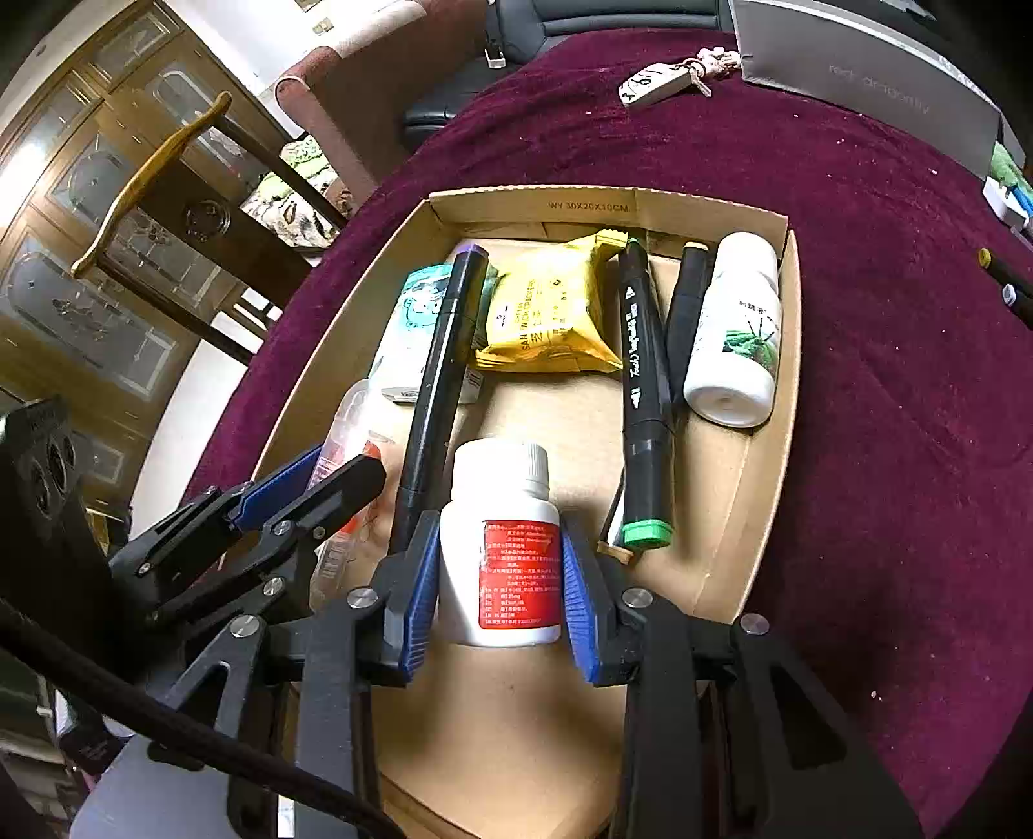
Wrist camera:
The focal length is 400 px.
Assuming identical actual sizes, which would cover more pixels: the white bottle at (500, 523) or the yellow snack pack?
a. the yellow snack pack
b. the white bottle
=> b
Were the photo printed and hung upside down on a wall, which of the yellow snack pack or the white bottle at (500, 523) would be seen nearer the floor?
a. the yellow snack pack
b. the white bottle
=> a
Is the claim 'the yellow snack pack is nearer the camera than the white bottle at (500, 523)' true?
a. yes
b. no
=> b
